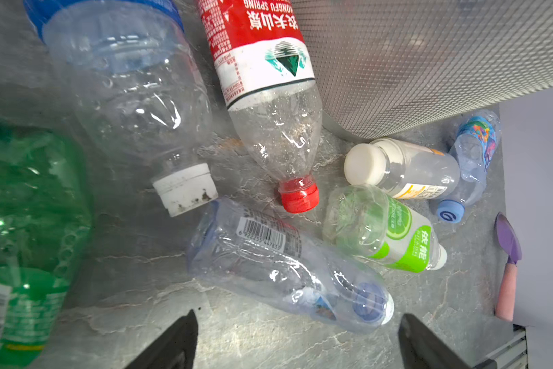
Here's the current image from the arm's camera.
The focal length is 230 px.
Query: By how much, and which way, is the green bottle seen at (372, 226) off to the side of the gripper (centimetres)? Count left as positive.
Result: -6.8
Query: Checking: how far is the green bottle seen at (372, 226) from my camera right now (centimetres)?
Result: 18.7
